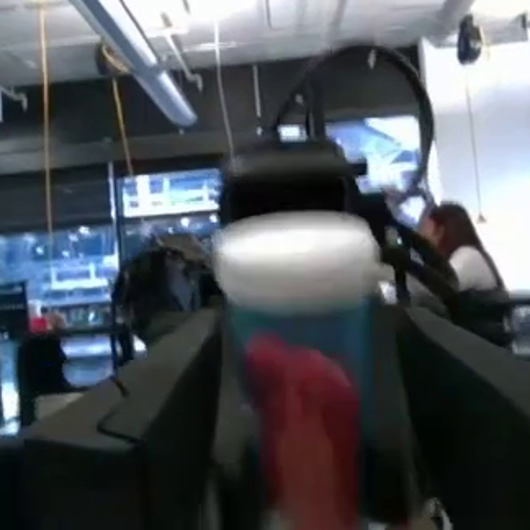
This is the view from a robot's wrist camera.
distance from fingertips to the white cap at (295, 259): 3.2 cm
